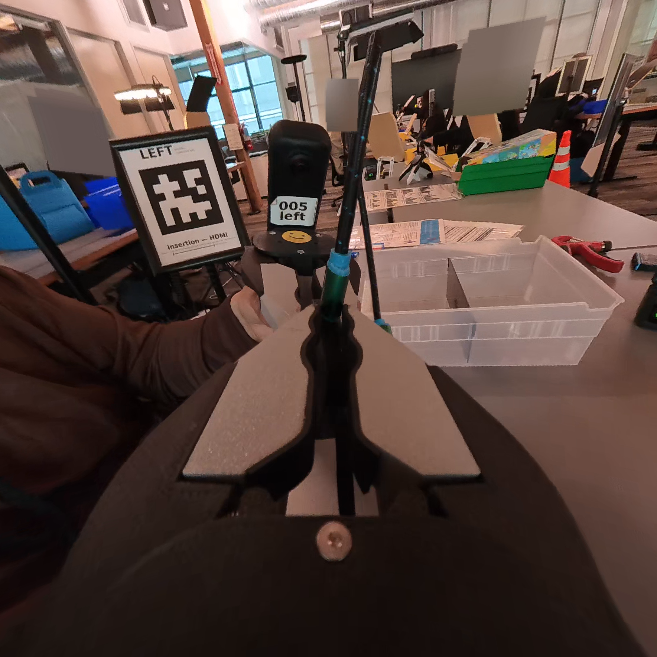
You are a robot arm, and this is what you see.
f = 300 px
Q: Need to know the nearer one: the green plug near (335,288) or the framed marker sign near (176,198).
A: The green plug sits closer.
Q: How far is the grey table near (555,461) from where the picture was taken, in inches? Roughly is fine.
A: It's about 11 in away.
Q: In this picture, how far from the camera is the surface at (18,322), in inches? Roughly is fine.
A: It's about 12 in away.
